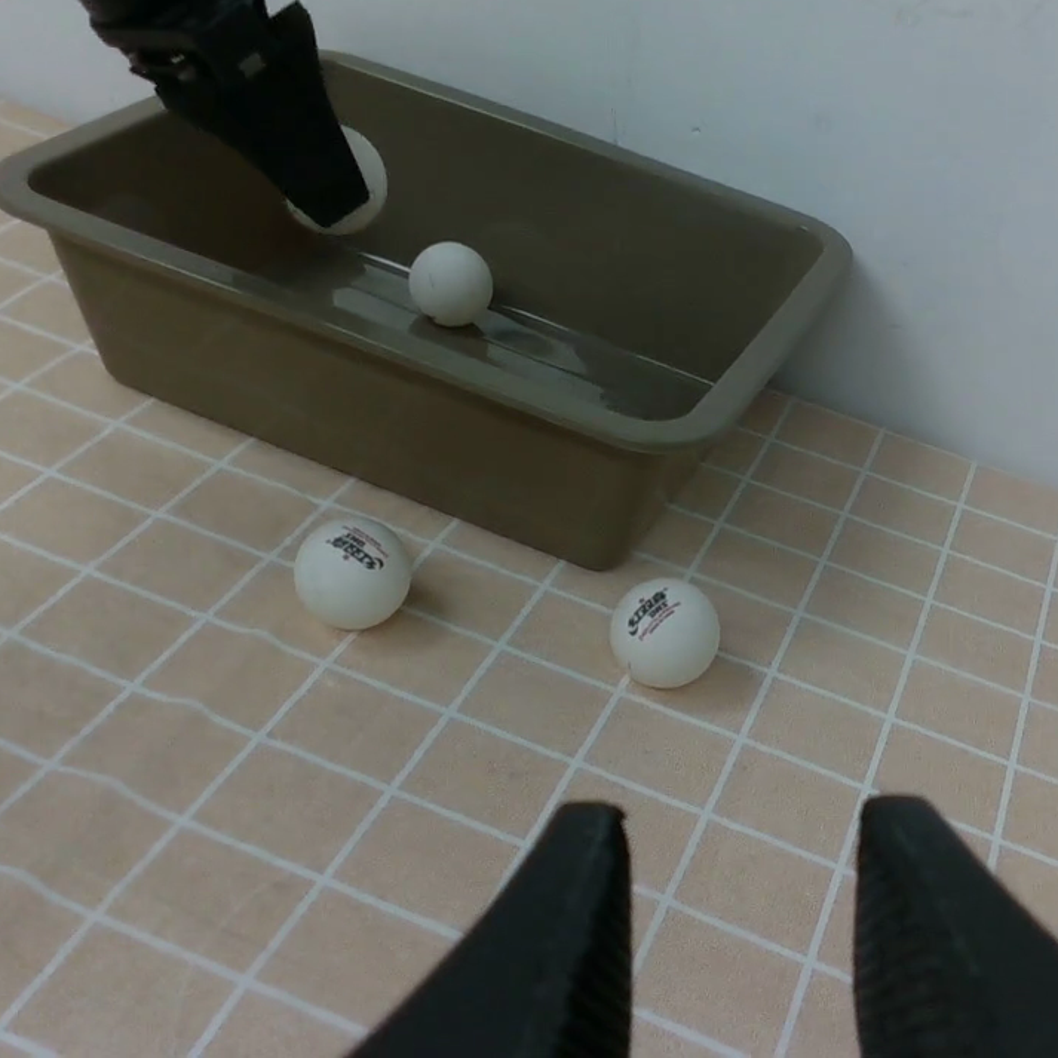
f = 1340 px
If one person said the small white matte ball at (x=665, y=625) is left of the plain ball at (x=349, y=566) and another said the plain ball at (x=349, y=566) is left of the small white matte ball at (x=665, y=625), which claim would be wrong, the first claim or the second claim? the first claim
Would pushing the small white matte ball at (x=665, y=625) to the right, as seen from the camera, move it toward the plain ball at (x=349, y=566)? no
